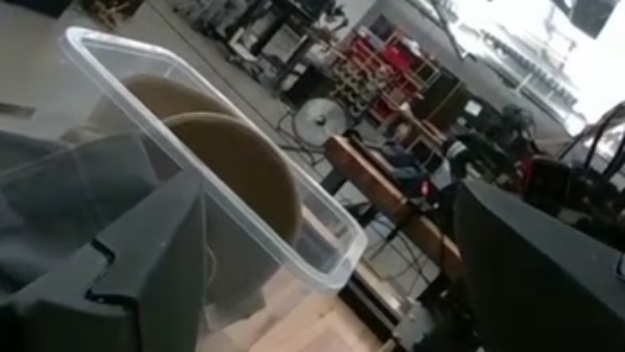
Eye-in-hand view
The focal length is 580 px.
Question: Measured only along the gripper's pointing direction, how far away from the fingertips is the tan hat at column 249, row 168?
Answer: around 28.9 centimetres

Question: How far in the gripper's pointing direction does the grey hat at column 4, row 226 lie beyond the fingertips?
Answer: around 18.4 centimetres

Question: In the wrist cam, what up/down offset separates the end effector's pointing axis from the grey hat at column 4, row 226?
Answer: down by 11.7 centimetres

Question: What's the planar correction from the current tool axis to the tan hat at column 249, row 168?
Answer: left by 5.7 centimetres and down by 13.1 centimetres

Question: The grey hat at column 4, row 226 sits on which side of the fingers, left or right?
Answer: left

